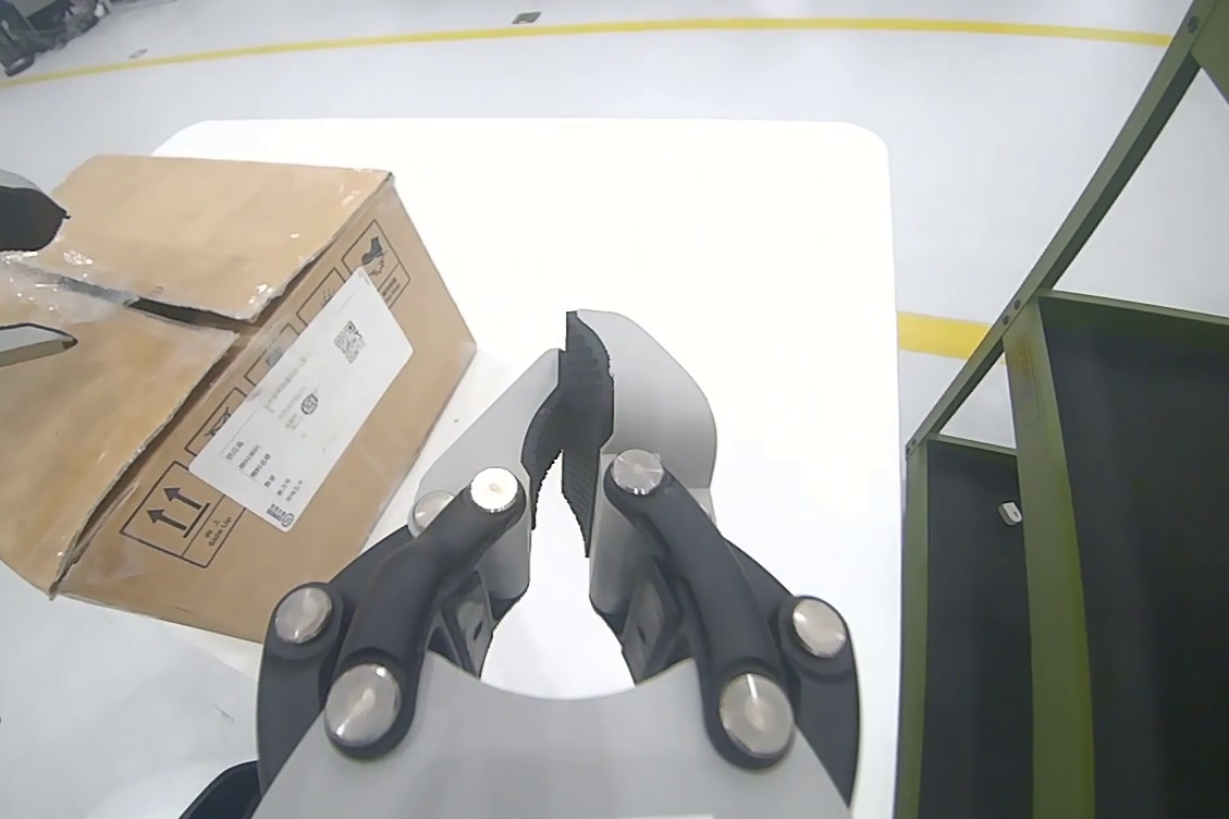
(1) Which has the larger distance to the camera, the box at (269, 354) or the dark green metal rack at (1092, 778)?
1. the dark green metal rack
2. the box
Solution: 1
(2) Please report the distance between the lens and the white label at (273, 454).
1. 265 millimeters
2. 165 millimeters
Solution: 1
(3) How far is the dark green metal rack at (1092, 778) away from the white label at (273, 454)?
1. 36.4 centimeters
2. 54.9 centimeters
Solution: 2
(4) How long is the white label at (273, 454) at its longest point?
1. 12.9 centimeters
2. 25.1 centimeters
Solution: 1
